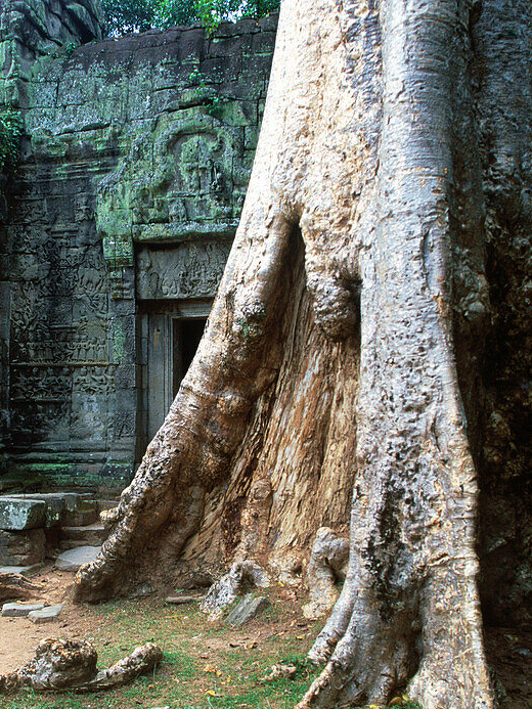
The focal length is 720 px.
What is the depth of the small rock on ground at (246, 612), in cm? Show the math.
Edges: (227, 623), (264, 595)
Actual size ≈ 21.9 cm
Apparent size = √((264 − 227)² + (623 − 595)²) = 46 px
Depth = focal length × actual size ÷ apparent size = 720 × 21.9 ÷ 46 = 342.8 cm
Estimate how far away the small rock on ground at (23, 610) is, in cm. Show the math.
Edges: (1, 608), (44, 607)
Actual size ≈ 25.7 cm
Apparent size = √((44 − 1)² + (608 − 607)²) = 43 px
Depth = focal length × actual size ÷ apparent size = 720 × 25.7 ÷ 43 = 430.3 cm
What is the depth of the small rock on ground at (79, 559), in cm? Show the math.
Edges: (54, 567), (100, 550)
Actual size ≈ 36.1 cm
Apparent size = √((100 − 54)² + (567 − 550)²) = 49 px
Depth = focal length × actual size ÷ apparent size = 720 × 36.1 ÷ 49 = 530.4 cm
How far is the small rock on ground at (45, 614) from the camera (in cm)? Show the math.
Edges: (27, 616), (62, 608)
Actual size ≈ 20.4 cm
Apparent size = √((62 − 27)² + (616 − 608)²) = 36 px
Depth = focal length × actual size ÷ apparent size = 720 × 20.4 ÷ 36 = 408.0 cm
